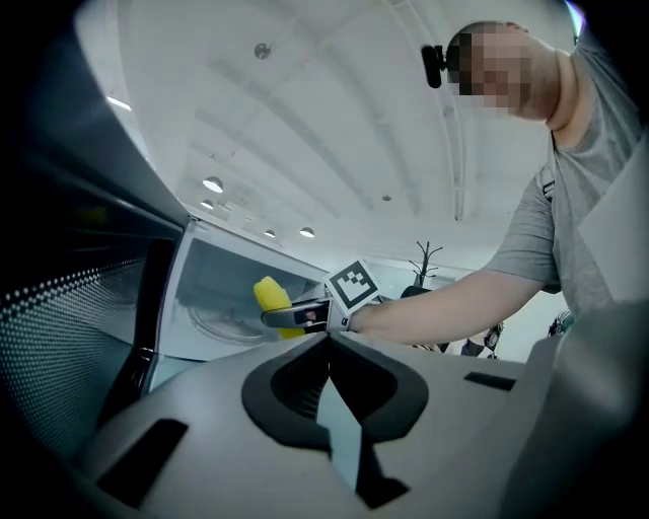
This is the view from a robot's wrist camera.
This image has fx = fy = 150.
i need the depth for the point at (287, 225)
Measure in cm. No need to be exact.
694
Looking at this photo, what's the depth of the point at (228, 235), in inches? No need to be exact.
9
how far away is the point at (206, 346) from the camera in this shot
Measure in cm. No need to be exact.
22
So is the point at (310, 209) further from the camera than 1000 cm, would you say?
Nope.
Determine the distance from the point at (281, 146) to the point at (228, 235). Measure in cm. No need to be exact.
407
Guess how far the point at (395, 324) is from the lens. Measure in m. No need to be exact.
0.22
